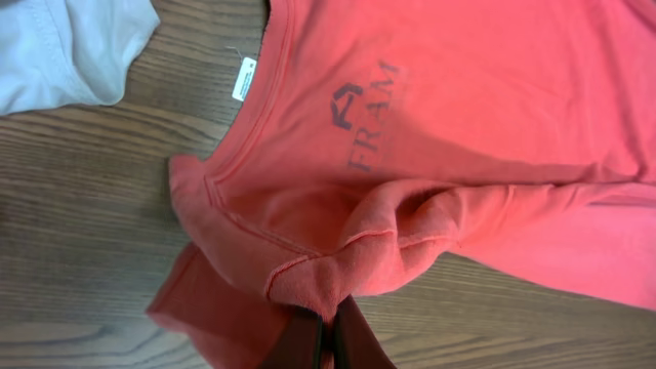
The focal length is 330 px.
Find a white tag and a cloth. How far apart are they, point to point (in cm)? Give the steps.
White tag: at (247, 71), depth ≈ 25.2 cm
Cloth: at (74, 41), depth ≈ 19.4 cm
Offset across the image ≈ 8.8 cm
Depth offset = 25.2 - 19.4 = 5.8 cm
Distance = √(offset across the image² + depth offset²) = √(8.8² + 5.8²) = 10.5 cm
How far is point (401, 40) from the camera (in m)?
0.282
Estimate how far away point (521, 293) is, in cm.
37.4
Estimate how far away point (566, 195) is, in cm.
34.8
